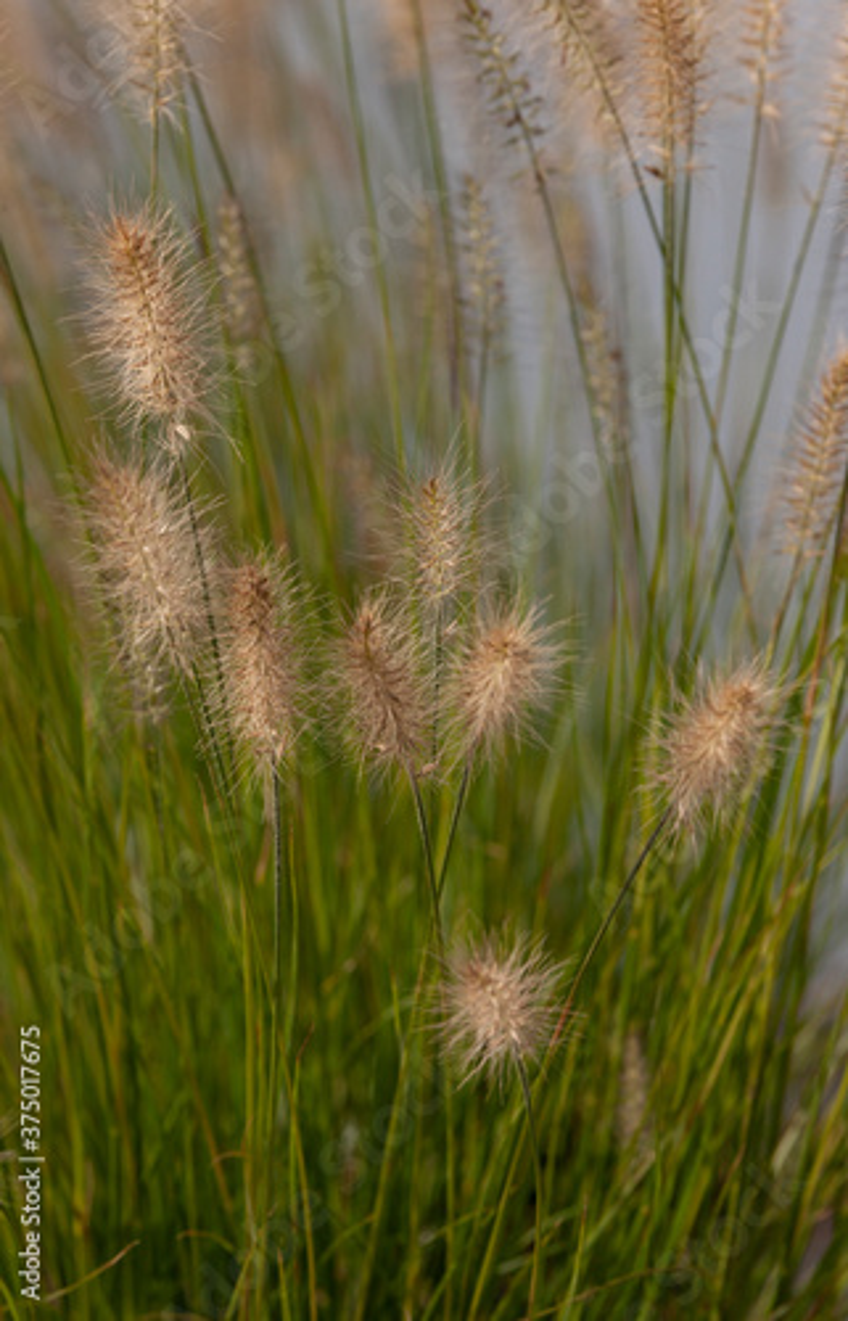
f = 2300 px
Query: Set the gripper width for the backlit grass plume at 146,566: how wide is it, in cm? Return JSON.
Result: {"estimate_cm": 4.4}
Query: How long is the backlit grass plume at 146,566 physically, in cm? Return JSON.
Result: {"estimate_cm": 9.0}
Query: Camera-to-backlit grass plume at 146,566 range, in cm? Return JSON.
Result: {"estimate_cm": 90.8}
